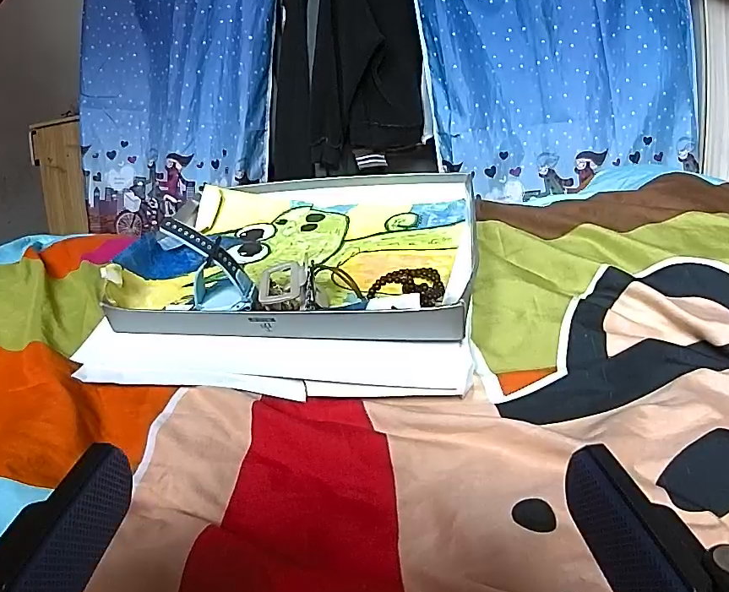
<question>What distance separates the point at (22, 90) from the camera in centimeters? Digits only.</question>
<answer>204.4</answer>
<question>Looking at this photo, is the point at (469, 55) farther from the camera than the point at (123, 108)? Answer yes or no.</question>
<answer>no</answer>
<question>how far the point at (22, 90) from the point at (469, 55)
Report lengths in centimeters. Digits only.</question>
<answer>223.0</answer>
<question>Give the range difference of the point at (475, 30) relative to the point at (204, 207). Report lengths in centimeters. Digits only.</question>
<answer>43.4</answer>
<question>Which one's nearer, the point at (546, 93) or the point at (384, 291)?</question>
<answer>point at (384, 291)</answer>
